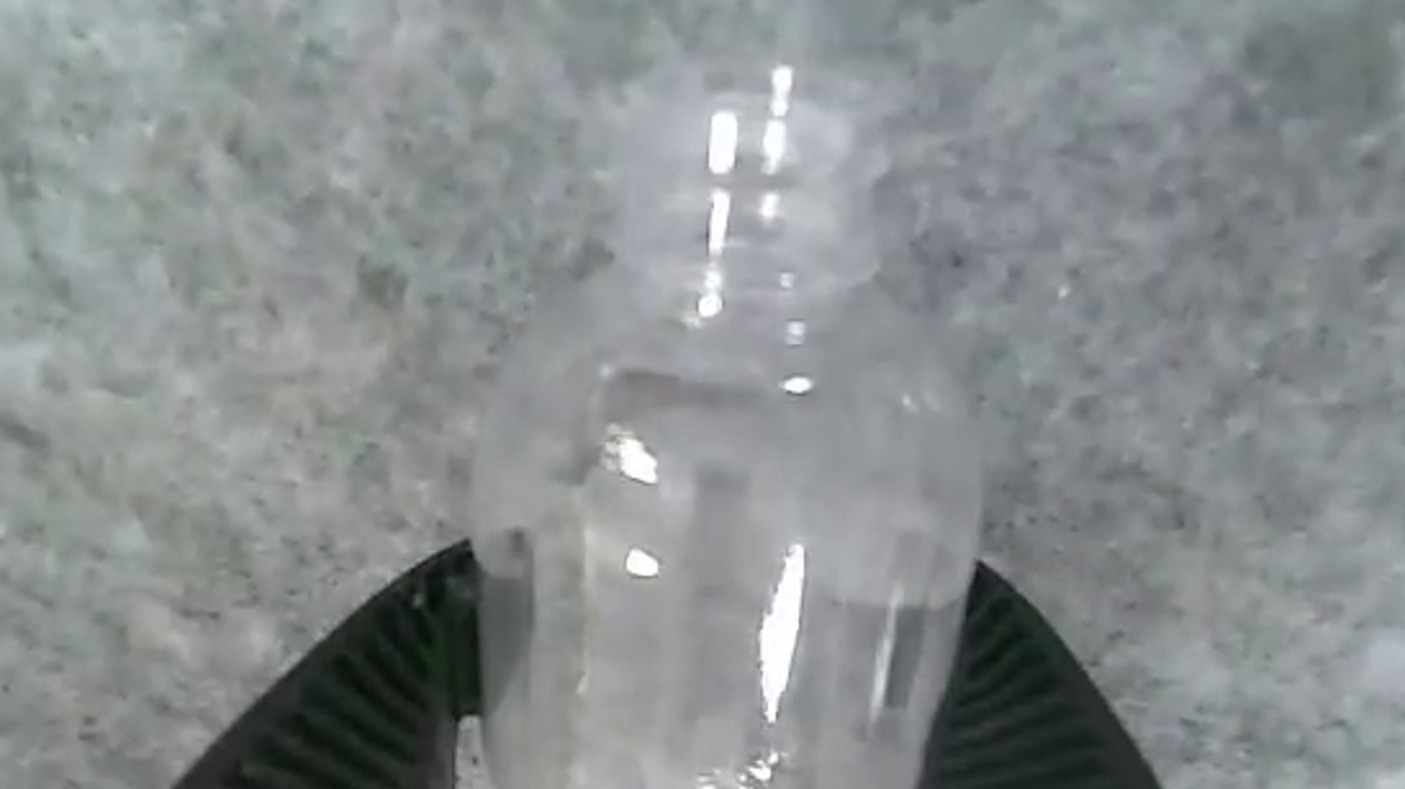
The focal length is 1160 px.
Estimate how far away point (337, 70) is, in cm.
11.0
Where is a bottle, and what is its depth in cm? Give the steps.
Location: (728, 453)
Edges: (476, 533), (974, 533)
Size in the image = 974 - 476 = 498 px
Physical size ~ 5.2 cm
Depth = focal length * physical size / size in the image = 1160 * 5.2 / 498 = 12.1 cm
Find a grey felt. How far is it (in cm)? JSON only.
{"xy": [227, 62], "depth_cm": 11.0}
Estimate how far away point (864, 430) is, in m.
0.115
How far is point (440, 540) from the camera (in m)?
0.128
